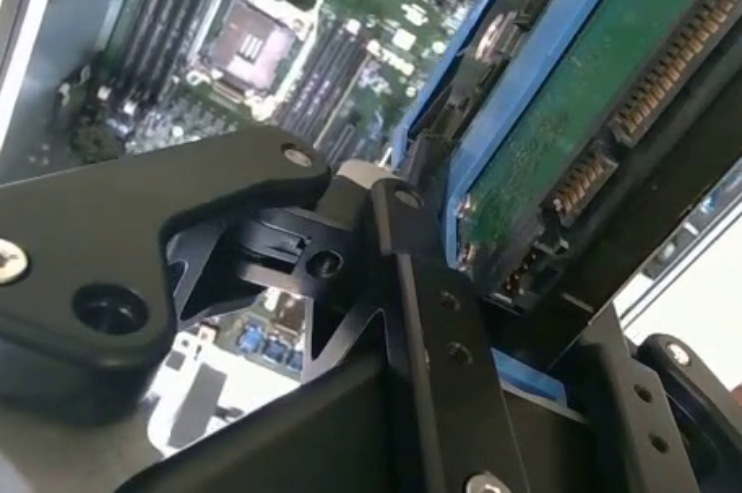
1. Would a gripper entering from the right border of the photo reach the square processor socket sooner than one entering from the left border?
no
2. Which side of the photo is the square processor socket on, left or right?
left
